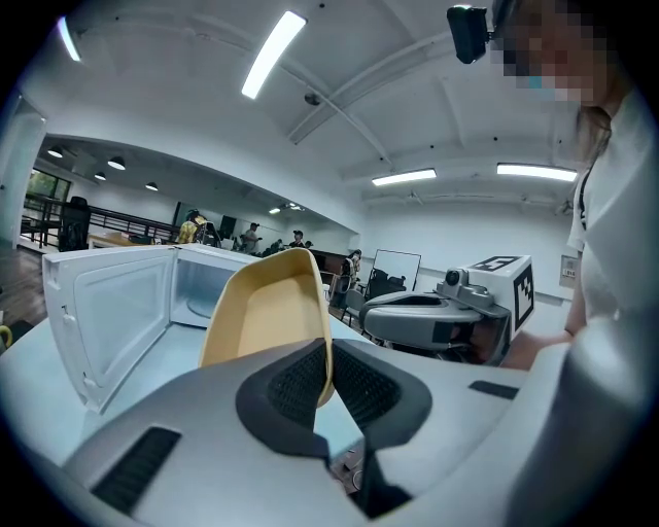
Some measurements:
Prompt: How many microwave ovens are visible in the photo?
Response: One microwave oven.

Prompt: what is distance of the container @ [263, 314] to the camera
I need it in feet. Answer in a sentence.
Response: The container @ [263, 314] sits about 0.5 ft away.

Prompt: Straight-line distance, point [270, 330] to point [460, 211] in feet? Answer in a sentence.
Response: That's roughly 13.4 ft.

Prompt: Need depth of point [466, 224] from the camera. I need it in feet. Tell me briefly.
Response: 8.6 ft.

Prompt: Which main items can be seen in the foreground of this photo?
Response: Grippers, a yellowish tray, a white microwave and a light-coloured table.

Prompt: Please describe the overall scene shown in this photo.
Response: The photo is a wide-angle view from a gripper holding a yellowish tray beside an open white microwave on a light-coloured table. A person in a white top stands on the right, near another gripper device bearing a black-and-white marker. Behind them is a large room with a white ceiling, long bright lights and several people in the background.

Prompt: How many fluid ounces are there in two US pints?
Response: Two US pints contain 32 US fluid ounces.

